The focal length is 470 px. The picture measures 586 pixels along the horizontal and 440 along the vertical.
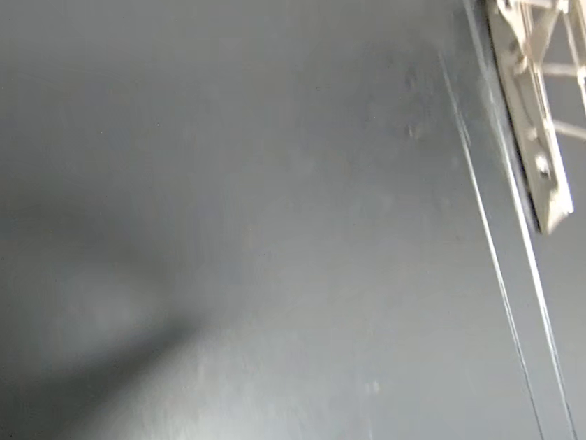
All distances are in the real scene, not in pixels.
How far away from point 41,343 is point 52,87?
0.054 meters

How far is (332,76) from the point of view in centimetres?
15.2

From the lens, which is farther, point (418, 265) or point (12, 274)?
point (418, 265)

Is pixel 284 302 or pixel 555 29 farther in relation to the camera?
pixel 555 29

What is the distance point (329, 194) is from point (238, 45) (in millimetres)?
51

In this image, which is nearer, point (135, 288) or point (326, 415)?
point (135, 288)

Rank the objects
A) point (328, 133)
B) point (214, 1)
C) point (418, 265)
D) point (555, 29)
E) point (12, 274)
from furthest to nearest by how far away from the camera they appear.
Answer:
1. point (555, 29)
2. point (418, 265)
3. point (328, 133)
4. point (214, 1)
5. point (12, 274)

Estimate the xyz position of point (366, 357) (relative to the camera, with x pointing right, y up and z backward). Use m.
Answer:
(0.021, -0.041, -0.163)

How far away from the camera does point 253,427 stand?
135 mm

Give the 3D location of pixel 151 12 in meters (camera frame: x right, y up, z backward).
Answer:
(-0.035, 0.048, -0.111)

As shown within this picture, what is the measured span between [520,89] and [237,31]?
13.0 centimetres

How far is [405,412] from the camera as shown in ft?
0.579

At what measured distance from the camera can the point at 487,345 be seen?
20.8 cm

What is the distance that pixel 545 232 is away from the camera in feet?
0.766

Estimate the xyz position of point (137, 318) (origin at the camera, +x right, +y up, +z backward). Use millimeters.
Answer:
(-38, -23, -110)

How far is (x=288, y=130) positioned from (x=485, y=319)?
115mm

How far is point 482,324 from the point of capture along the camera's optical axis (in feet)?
0.674

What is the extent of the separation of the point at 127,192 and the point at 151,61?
0.031 metres

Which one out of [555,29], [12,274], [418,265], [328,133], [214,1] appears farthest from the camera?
[555,29]

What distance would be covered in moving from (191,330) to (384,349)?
0.242 ft

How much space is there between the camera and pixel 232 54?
0.419 ft

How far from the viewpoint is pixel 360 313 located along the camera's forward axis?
16.1 cm

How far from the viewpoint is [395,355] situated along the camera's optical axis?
0.173 meters
